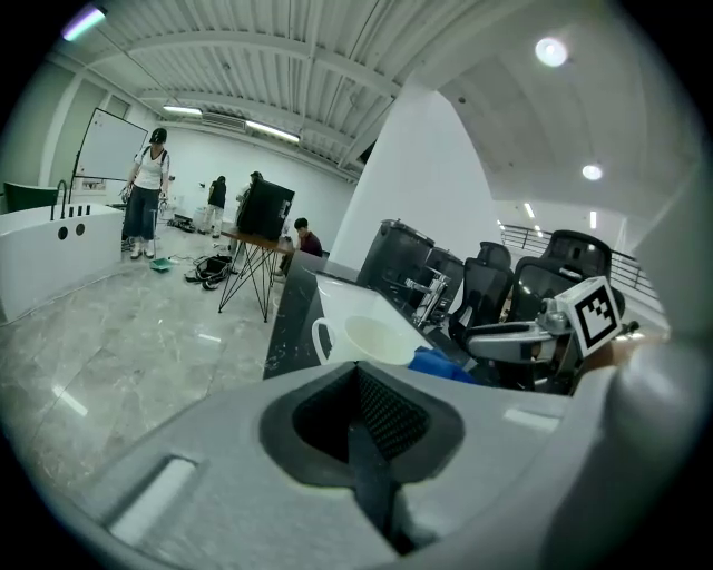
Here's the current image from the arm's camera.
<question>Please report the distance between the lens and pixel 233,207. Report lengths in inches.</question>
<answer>137.7in.</answer>
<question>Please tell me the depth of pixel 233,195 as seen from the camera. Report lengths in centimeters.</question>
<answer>340.8cm.</answer>
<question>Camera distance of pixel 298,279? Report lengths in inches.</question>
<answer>18.1in.</answer>
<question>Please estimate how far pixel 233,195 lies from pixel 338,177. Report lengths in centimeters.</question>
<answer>285.8cm.</answer>
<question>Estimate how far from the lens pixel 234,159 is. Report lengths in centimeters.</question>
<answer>311.0cm.</answer>
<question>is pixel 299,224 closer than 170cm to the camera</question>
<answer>No.</answer>
